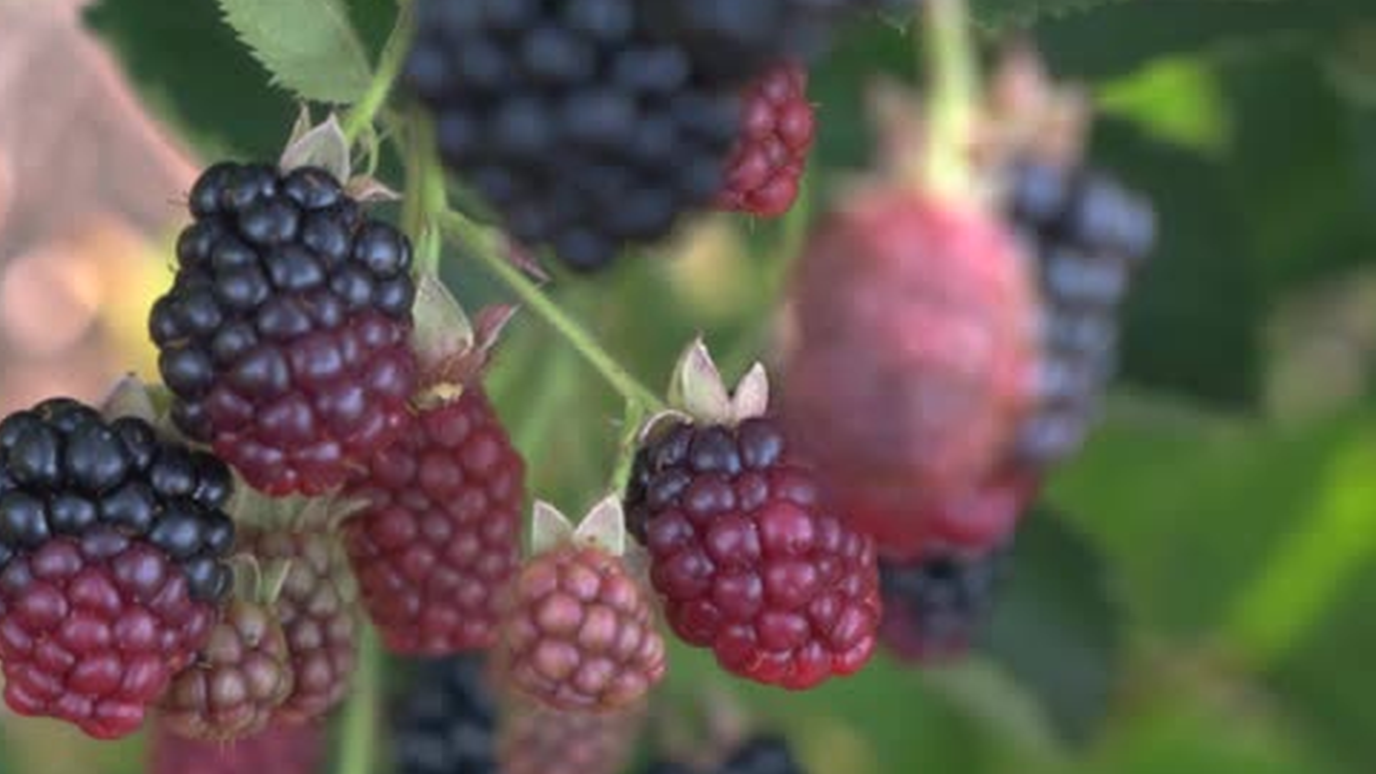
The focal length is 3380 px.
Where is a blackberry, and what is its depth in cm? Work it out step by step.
Position in the image: (96, 563)
Edge pixels: (93, 735), (96, 411)
Span in pixels = sqrt((96 - 93)**2 + (735 - 411)**2) = 324 px
True span ~ 2.3 cm
Depth = focal length * true span / span in pixels = 3380 * 2.3 / 324 = 24.0 cm
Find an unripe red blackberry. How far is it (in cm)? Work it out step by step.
Position in the image: (907, 356)
Edge pixels: (895, 551), (918, 190)
Span in pixels = sqrt((918 - 895)**2 + (551 - 190)**2) = 362 px
True span ~ 2.0 cm
Depth = focal length * true span / span in pixels = 3380 * 2.0 / 362 = 18.7 cm
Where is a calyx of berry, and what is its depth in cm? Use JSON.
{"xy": [451, 339], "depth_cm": 24.1}
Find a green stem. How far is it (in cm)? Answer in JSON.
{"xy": [359, 761], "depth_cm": 31.0}
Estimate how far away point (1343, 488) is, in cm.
41.5
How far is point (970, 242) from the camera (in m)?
0.189
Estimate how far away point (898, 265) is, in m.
0.188
